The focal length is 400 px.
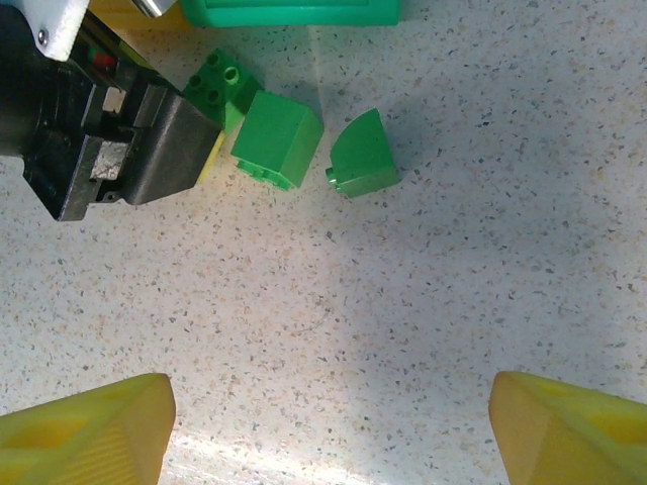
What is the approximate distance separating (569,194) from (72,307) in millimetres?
306

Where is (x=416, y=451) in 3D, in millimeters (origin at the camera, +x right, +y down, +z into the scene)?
(46, 104, 200)

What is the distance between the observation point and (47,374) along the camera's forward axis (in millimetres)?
261

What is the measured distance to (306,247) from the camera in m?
0.226

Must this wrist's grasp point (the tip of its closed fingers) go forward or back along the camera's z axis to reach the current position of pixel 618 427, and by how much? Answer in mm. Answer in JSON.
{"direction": "back", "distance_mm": 22}

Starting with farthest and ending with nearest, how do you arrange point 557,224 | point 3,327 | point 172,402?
point 3,327 > point 557,224 > point 172,402

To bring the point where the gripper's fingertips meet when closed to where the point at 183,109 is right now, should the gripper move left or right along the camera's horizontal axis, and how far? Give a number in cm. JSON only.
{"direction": "left", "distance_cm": 6.4}

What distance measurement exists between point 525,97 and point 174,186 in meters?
0.187

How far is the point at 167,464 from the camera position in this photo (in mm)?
233

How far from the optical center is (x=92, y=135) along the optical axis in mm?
146

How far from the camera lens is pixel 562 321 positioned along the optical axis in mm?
190

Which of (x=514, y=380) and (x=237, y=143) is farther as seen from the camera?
(x=237, y=143)

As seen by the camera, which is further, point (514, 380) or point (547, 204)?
point (547, 204)

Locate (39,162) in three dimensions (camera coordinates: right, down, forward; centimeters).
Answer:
(-11.8, -3.5, 16.2)

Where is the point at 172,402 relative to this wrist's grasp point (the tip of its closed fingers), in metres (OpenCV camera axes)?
(-0.038, 0.002, 0.000)

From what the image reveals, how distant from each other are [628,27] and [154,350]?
1.031 ft

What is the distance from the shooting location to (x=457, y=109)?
0.213 m

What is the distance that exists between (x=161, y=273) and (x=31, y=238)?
111 millimetres

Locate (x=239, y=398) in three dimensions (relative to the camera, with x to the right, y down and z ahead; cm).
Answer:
(-4.9, 8.7, 22.6)

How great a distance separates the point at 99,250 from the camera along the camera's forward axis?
0.261 metres

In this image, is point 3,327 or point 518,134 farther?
point 3,327

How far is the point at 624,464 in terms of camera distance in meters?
0.055

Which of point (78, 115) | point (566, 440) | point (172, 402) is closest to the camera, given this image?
point (566, 440)

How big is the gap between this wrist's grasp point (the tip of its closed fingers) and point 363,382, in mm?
125

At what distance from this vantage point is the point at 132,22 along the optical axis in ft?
0.777

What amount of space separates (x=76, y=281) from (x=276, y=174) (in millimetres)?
164

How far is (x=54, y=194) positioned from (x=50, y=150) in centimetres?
1.8
